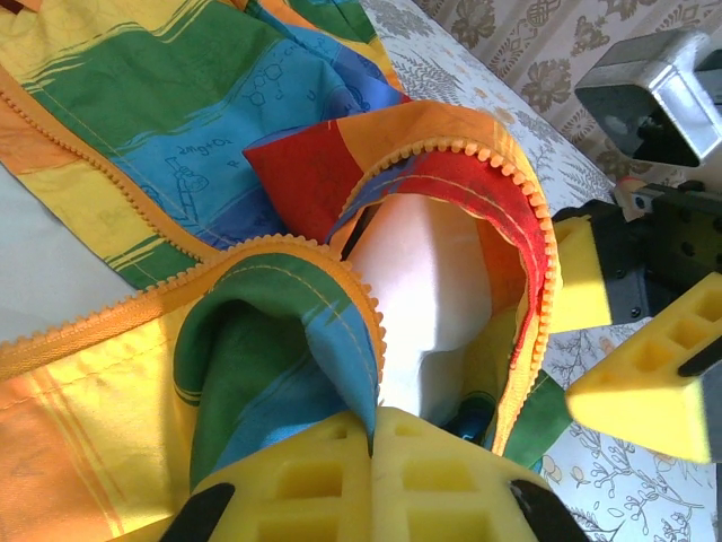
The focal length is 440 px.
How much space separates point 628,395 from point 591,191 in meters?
0.42

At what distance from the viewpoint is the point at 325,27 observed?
15.70 inches

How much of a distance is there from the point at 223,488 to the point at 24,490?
0.10 metres

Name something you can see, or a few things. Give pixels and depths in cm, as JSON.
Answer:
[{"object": "orange zipper teeth", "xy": [549, 283], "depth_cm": 11.0}]

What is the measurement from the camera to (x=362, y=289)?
0.09 meters

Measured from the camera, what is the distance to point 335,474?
0.07m

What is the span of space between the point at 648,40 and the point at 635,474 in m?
0.22

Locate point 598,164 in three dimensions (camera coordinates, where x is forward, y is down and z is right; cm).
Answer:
(59.0, -14.5, 31.6)

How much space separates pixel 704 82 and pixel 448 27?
0.60 metres

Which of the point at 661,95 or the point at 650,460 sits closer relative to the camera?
the point at 661,95

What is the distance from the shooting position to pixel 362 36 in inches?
16.45

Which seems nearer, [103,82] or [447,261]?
[447,261]

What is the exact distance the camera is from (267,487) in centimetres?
6.4

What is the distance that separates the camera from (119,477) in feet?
0.42

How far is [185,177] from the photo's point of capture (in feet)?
0.69

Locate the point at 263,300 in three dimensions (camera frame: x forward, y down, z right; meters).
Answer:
(0.086, 0.006, -0.020)

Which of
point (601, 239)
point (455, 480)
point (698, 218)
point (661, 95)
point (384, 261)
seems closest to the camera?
point (455, 480)

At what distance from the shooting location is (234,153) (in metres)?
0.23
